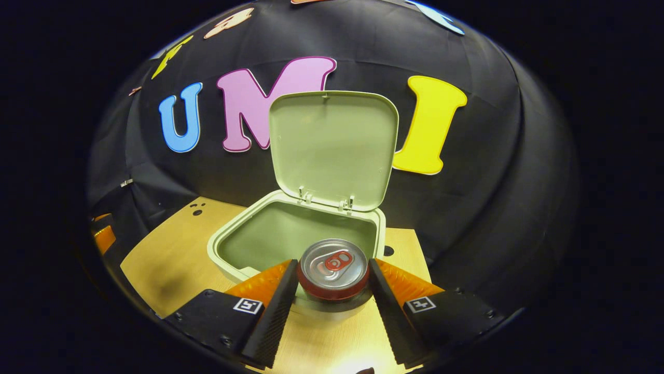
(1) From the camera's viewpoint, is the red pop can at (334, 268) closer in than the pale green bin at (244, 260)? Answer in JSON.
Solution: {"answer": true}
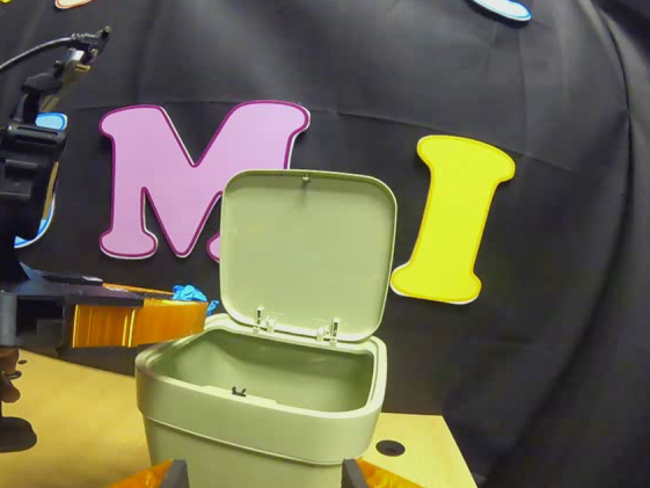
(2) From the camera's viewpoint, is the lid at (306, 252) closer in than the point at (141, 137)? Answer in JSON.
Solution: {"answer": true}
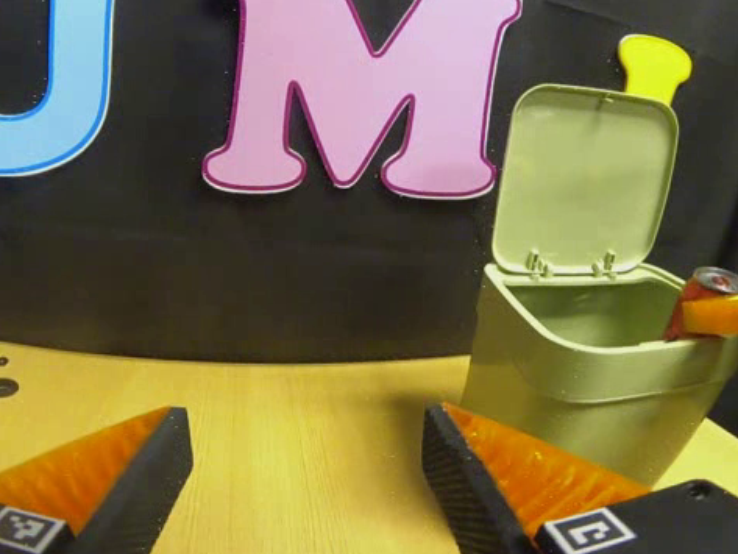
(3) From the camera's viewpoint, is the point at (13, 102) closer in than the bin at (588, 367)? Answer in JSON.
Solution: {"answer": false}
